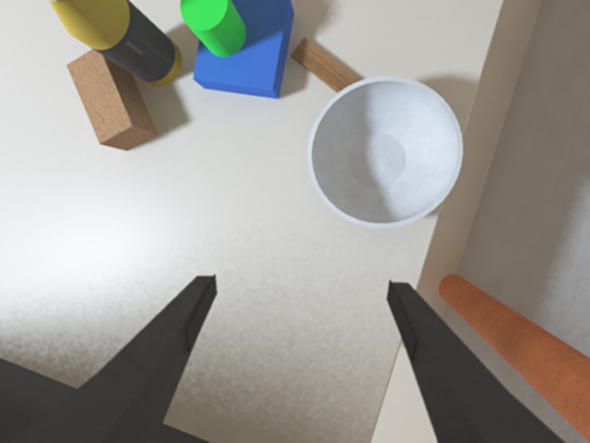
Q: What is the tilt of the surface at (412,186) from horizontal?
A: Around 36 deg
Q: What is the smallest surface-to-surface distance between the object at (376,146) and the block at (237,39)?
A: Around 6 centimetres
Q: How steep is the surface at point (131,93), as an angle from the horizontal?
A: Around 90 deg
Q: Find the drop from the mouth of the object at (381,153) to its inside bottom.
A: Around 5 centimetres
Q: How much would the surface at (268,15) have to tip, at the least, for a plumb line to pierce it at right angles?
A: Around 0 deg
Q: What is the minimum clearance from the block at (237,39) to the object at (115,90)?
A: Around 7 centimetres
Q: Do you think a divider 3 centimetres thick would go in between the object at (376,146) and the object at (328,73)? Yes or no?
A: No
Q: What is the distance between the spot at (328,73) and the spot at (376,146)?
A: Around 9 centimetres
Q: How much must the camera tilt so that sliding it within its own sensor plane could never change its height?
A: Around 10 deg
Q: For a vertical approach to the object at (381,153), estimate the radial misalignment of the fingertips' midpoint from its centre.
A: Around 9 centimetres
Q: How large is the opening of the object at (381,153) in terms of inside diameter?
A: Around 13 centimetres
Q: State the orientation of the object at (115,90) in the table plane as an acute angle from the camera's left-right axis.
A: Around 66 deg
